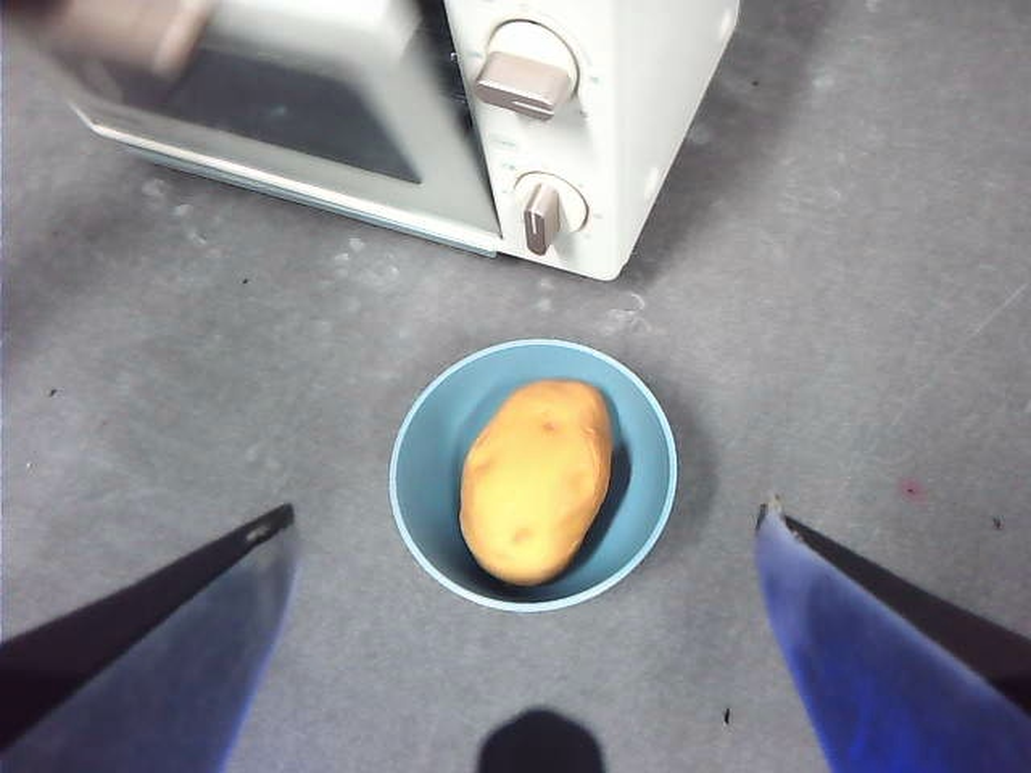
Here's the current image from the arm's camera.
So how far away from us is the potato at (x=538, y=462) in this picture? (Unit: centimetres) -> 30.3 centimetres
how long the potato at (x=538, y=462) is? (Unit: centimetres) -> 9.2 centimetres
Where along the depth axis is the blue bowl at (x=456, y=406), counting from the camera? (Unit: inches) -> 13.5 inches
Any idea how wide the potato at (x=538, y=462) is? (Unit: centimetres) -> 6.2 centimetres
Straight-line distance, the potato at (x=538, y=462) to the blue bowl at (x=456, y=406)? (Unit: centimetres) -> 6.0 centimetres
